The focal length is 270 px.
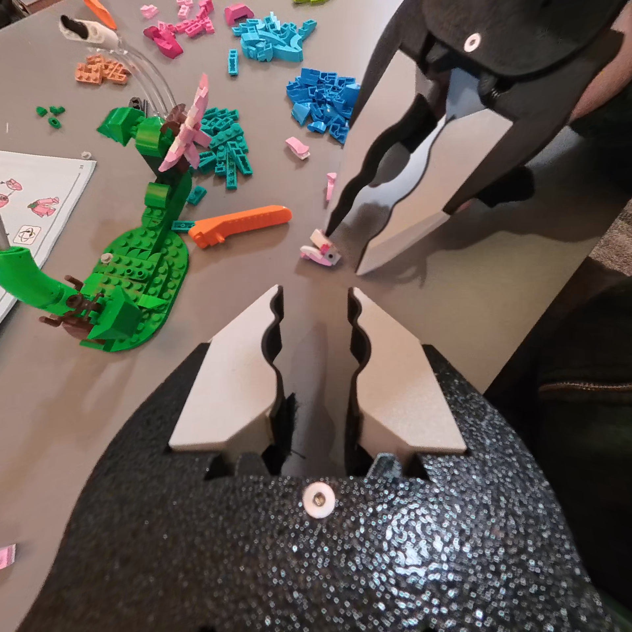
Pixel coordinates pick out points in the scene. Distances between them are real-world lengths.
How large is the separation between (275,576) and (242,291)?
162 mm

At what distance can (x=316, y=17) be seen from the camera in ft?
0.933

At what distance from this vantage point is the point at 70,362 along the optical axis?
17.1 cm

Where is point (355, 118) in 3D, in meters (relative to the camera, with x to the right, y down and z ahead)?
(0.023, -0.113, 0.152)

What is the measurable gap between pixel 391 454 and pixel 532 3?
0.167 meters

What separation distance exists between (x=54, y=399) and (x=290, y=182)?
21.9 cm

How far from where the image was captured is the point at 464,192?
127 mm

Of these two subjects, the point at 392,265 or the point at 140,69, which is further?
the point at 140,69

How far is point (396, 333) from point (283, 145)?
20.8 centimetres

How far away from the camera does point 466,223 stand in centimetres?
20.0

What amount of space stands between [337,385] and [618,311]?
205 mm

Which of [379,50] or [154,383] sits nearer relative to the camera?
[379,50]

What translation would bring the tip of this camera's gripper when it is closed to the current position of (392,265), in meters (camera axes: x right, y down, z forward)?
(0.055, -0.021, 0.038)

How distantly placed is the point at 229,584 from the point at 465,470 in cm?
5.0

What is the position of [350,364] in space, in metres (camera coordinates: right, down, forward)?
(0.022, 0.031, 0.169)

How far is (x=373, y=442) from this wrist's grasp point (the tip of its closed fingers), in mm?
96

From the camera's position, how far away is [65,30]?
125mm

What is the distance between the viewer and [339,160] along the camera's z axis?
222 mm

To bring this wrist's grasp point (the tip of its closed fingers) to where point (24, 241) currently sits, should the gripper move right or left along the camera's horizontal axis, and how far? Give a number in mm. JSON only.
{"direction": "left", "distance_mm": 219}

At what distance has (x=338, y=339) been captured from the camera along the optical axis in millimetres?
174

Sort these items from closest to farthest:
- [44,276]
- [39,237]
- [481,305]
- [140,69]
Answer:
[44,276] → [481,305] → [39,237] → [140,69]

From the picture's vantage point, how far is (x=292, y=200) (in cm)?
21.0

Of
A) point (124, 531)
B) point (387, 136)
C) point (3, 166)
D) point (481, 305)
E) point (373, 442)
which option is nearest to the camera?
point (124, 531)

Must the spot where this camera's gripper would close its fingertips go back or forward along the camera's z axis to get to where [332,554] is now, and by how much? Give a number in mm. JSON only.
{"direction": "back", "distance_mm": 109}

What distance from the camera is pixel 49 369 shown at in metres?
0.170

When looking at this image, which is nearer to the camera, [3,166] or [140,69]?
[3,166]

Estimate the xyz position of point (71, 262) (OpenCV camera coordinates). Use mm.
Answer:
(-179, -39, 194)
